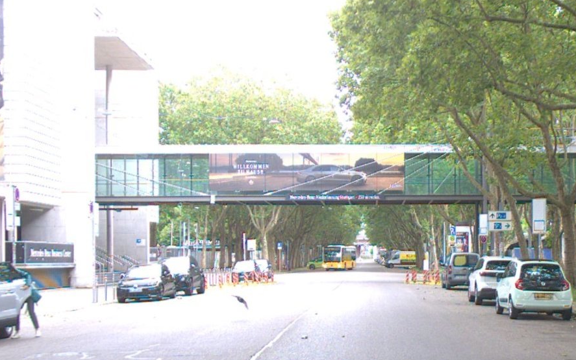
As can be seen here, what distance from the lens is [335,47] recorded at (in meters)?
40.5

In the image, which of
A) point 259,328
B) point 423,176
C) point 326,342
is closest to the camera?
point 326,342

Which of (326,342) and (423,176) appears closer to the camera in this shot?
(326,342)

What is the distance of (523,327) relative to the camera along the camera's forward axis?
23.6m

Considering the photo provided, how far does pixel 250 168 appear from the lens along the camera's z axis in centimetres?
6517

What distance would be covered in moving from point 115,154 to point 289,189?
1084 cm

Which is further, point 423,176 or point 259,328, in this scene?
point 423,176

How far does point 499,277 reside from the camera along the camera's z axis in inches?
1360

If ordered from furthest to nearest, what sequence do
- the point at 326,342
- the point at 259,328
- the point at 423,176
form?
the point at 423,176
the point at 259,328
the point at 326,342

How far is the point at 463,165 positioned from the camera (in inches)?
2252

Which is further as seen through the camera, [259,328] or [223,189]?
[223,189]

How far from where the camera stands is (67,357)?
56.8 feet

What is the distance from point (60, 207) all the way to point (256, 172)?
12.8 metres

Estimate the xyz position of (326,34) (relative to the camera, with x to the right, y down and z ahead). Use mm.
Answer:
(1739, -6101, 46726)

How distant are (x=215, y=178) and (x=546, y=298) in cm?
4007

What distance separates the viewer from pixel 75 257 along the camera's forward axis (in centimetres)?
5989

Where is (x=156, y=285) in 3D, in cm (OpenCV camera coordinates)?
(-524, 402, 4259)

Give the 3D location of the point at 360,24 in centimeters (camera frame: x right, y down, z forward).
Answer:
(207, -420, 3003)

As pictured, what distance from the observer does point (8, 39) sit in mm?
52580

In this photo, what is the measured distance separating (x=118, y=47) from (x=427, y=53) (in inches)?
1482

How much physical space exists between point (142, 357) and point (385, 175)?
4843cm

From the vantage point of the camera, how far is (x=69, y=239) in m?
60.1

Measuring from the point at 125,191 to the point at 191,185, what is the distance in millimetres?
3967
